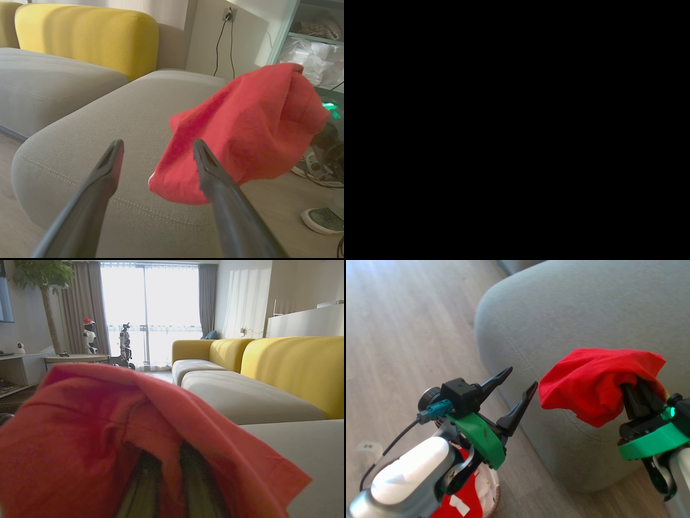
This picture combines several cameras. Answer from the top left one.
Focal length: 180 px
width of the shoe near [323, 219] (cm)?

10.0

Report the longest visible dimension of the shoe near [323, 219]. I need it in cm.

14.9

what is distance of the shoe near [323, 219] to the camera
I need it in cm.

66.6

